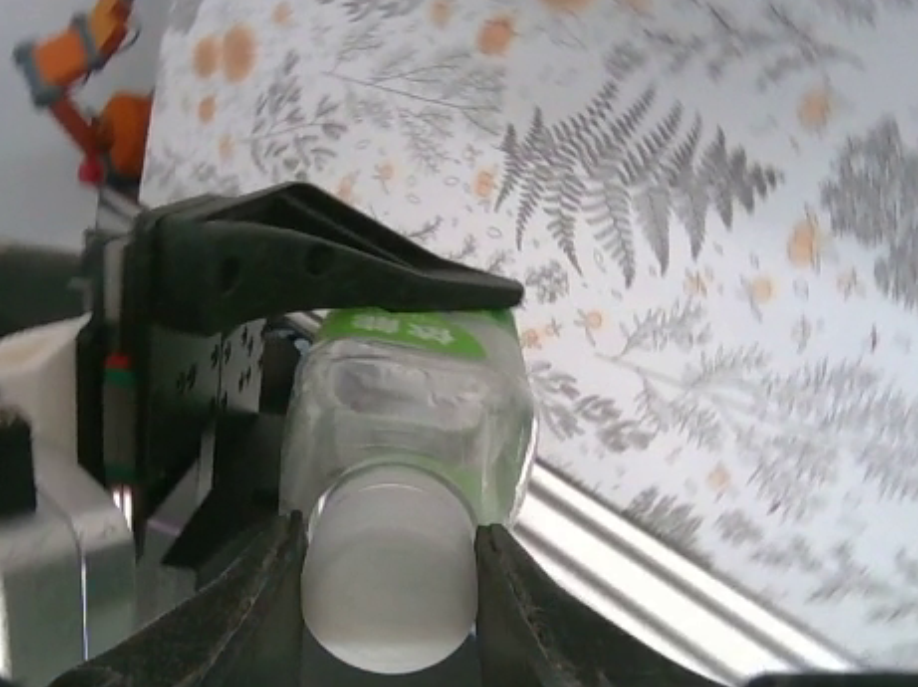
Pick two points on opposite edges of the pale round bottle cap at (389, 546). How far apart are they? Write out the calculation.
Actual size ≈ 3.7 cm
Opposite edges: (389, 466), (389, 674)
Size in the image = 674 − 466 = 208 px
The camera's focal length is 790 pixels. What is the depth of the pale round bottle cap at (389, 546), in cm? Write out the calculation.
Depth = focal length × actual size / size in the image = 790 × 3.7 / 208 = 14.1 cm
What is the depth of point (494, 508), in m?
0.172
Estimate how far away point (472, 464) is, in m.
0.169
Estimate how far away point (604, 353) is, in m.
0.433
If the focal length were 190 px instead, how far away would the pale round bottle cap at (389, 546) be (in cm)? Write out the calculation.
Depth = focal length × actual size / size in the image = 190 × 3.7 / 208 = 3.4 cm
